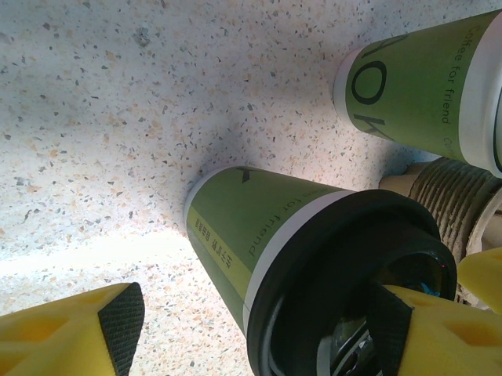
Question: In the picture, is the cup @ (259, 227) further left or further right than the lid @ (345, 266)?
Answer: left

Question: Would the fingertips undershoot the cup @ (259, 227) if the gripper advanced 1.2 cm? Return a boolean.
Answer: true

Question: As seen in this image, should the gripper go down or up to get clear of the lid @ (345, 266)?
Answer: down

